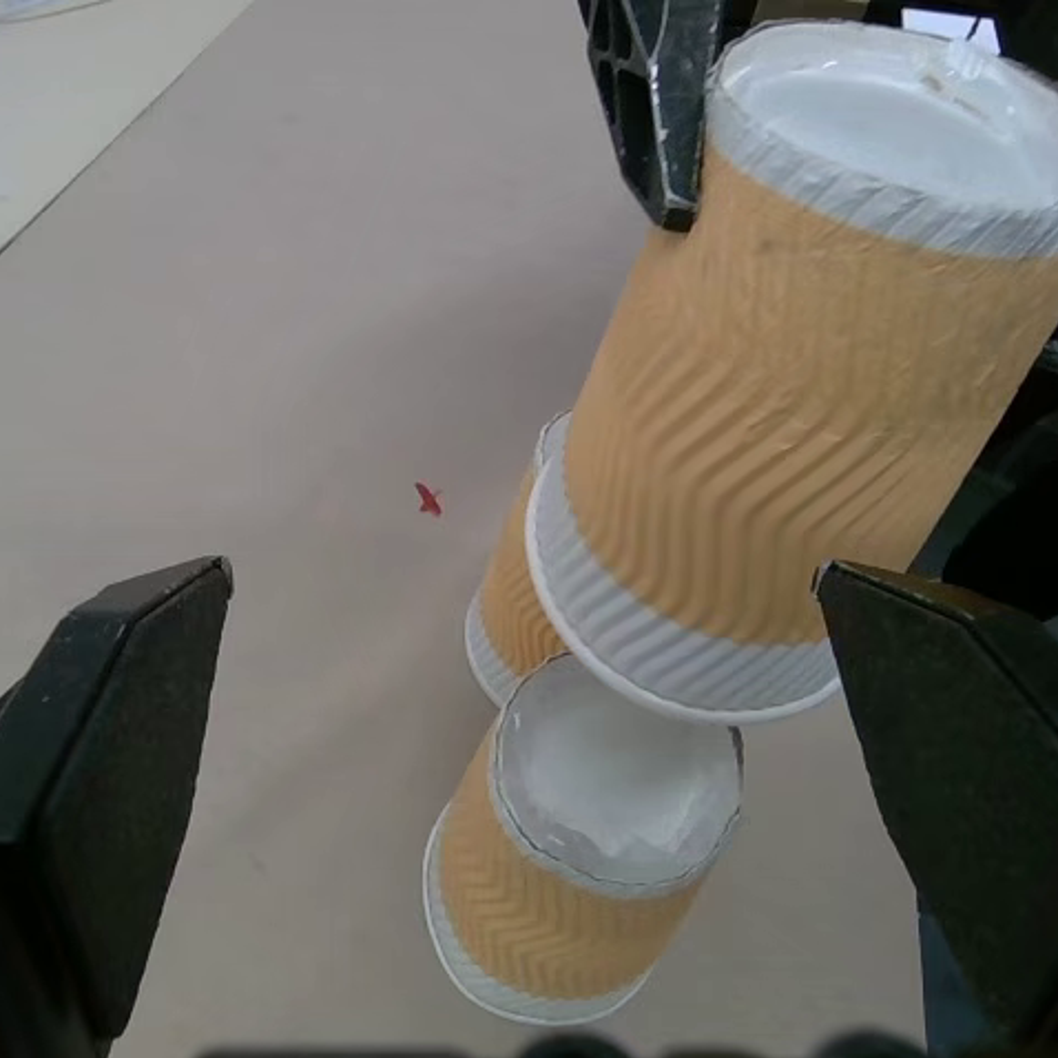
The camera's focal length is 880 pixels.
The paper cup at (x=811, y=364) — how wide is it in reality? No need to be exact. Say it as you would aloud.
Five centimetres
Sanity check: how long is the paper cup at (x=811, y=364) really? No need to be exact. Say it as you would aloud.
Ten centimetres
